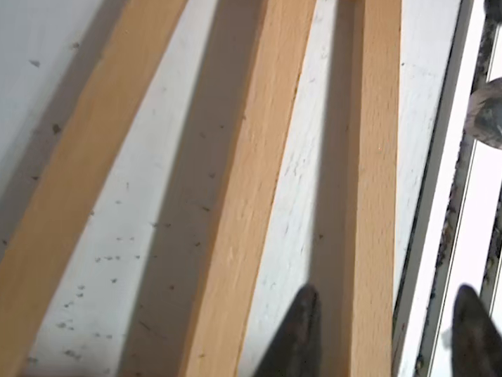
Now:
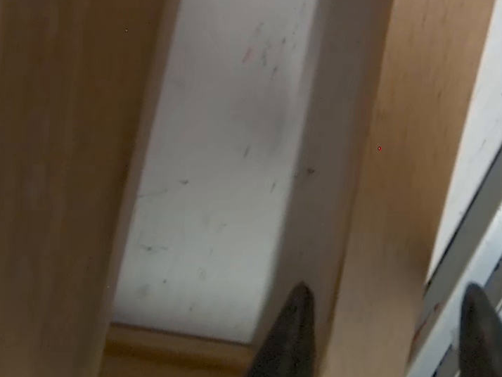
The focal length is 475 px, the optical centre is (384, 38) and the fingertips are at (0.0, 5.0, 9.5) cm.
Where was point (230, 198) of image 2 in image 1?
[277, 264]
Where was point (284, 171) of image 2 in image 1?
[306, 240]
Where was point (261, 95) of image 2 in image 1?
[294, 193]
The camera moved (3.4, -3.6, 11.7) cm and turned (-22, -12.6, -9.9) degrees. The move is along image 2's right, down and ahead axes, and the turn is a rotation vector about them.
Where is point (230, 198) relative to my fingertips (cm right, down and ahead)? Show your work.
Same point in image 1: (277, 264)
Lens distortion: small
With the camera's turn undone = (277, 264) rotated by (22, 12.6, 9.9) degrees = (371, 53)
Parallax in y = 53 - 198 = -145 px
Pixels from centre = 53 - 38 = 15 px
Depth = (focal length * move down - pixels from centre * move ahead) / parallax = (475 * (-3.6) - 15 * 11.7) / (-145) = (-1710 - 175.5) / (-145) = -1885.5 / (-145) = 13.0 cm
Right of the camera: about -4.2 cm
Down from the camera: about 4.1 cm
Offset = (right, down, depth) - fingertips = (-4.2, 4.1, 13.0) - (0.0, 5.0, 9.5) = (-4.2, -0.9, 3.5) cm
Between the fingers? no
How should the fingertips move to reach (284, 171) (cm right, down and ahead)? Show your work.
Same point in image 1: (306, 240)
Lens distortion: small
With the camera's turn undone = (306, 240) rotated by (22, 12.6, 9.9) degrees = (398, 39)
Parallax in y = 39 - 171 = -132 px
Pixels from centre = 39 - 38 = 1 px
Depth = (focal length * move down - pixels from centre * move ahead) / parallax = (475 * (-3.6) - 1 * 11.7) / (-132) = (-1710 - 11.7) / (-132) = -1721.7 / (-132) = 13.0 cm
Right of the camera: about -2.7 cm
Down from the camera: about 3.4 cm
Offset = (right, down, depth) - fingertips = (-2.7, 3.4, 13.0) - (0.0, 5.0, 9.5) = (-2.7, -1.6, 3.5) cm
Between the fingers? no
